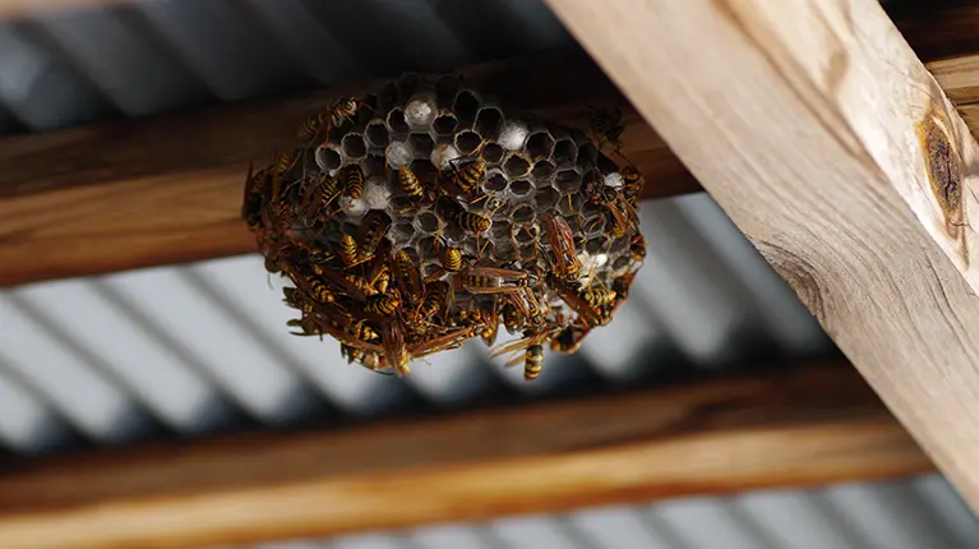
What's the biggest dimension of the grey paper nest material @ 446,227? Answer: About 4 inches.
I want the one farther from the camera, the wood knot @ 945,175 or the wasp @ 444,341. Answer: The wasp.
